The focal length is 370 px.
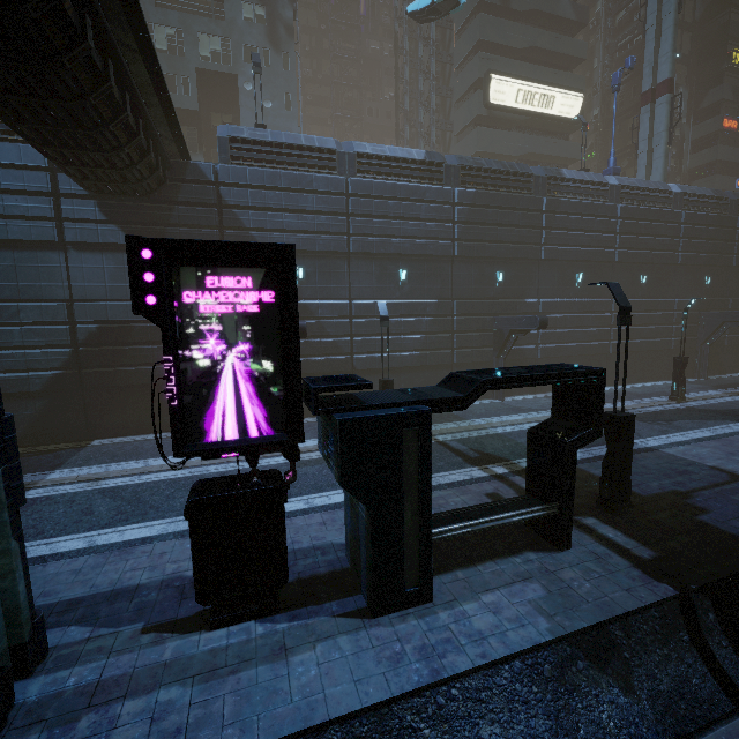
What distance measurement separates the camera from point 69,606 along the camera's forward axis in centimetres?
650

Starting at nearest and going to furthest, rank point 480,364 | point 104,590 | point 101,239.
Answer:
point 104,590, point 101,239, point 480,364

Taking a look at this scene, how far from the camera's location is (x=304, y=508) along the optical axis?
973cm

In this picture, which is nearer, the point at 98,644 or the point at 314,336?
the point at 98,644

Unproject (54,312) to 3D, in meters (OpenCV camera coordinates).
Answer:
(-12.84, -2.33, 15.08)

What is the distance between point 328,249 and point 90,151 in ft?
31.5

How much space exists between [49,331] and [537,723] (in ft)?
63.8

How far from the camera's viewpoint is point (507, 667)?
17.5 ft

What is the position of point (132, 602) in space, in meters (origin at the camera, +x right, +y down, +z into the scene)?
(-4.22, 4.14, 6.57)

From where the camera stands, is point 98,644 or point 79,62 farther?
point 79,62

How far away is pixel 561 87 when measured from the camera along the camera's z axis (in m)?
34.2

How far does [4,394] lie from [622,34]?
64.9 metres

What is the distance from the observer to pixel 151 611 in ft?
20.8

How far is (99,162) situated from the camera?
39.5ft

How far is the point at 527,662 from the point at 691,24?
60.0 meters

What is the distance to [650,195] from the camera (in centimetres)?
2544

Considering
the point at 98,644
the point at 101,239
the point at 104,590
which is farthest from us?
the point at 101,239

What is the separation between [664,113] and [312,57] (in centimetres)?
4704

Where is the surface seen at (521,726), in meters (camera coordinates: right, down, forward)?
(2.06, 4.84, 5.00)

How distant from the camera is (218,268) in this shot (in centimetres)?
551

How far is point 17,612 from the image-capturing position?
5.04 metres

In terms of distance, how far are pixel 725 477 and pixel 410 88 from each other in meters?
50.0
